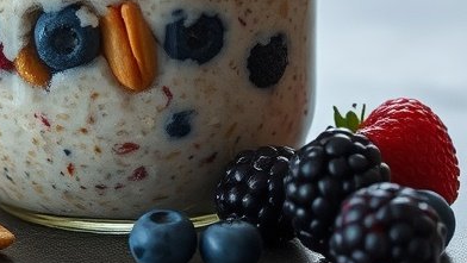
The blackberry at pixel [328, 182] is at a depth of 53 centimeters.
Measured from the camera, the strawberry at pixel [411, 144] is 56 centimeters away.
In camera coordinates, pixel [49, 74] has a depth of 55 centimeters.
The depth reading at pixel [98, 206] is 56 centimeters.
